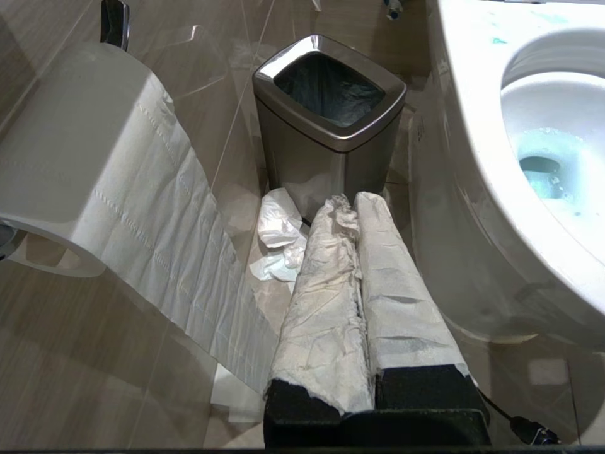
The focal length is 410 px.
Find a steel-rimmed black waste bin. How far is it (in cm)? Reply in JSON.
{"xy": [329, 127], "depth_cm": 61.5}
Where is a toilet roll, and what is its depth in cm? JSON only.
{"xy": [63, 163], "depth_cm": 17.6}
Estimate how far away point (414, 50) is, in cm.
103.5
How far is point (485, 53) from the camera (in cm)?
51.0
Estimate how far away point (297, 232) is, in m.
0.834
